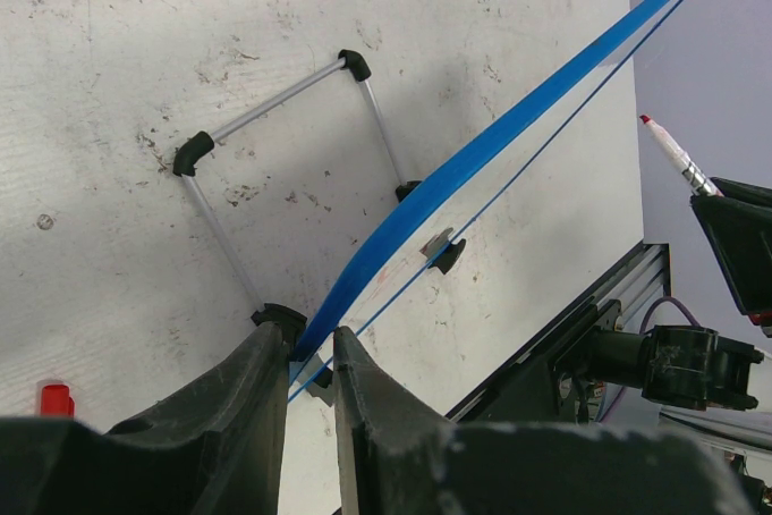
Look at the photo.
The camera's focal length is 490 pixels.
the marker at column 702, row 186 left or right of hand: right
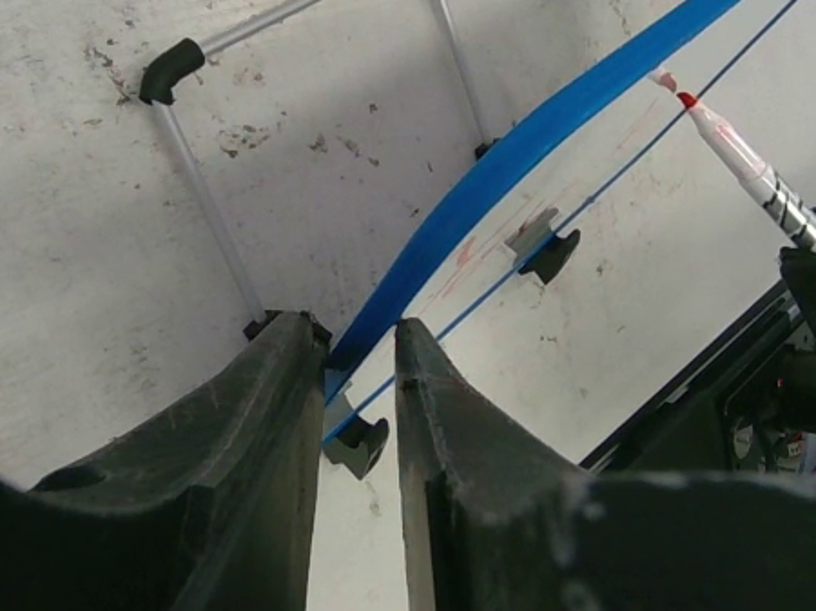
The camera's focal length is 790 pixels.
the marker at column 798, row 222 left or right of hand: right
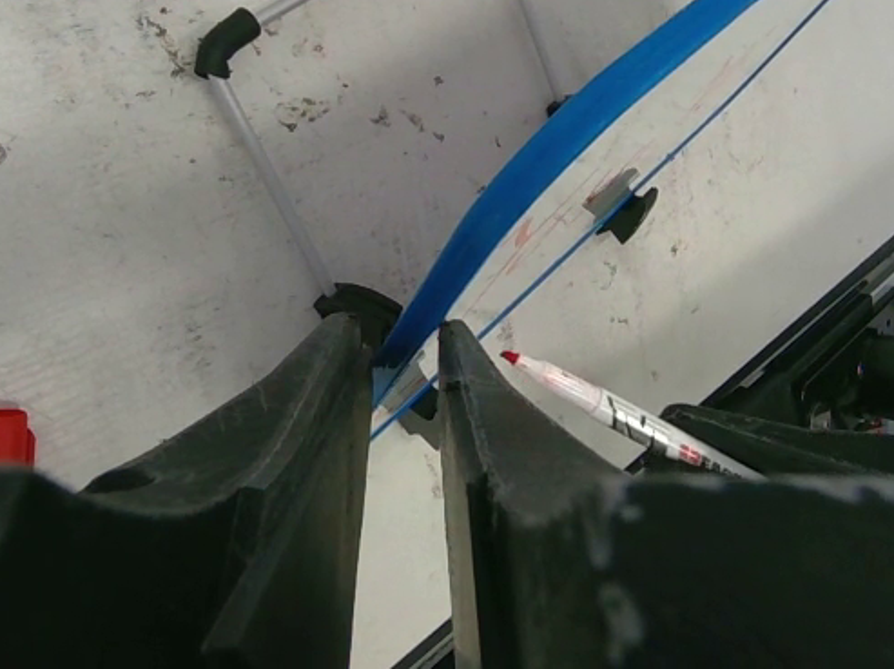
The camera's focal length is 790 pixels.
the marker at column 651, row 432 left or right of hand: right
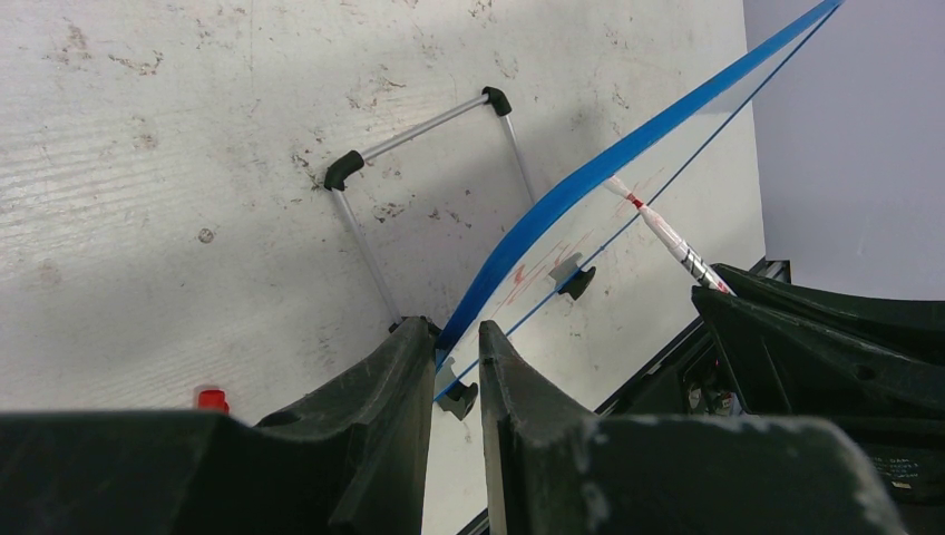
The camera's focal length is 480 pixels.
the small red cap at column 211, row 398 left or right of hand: left
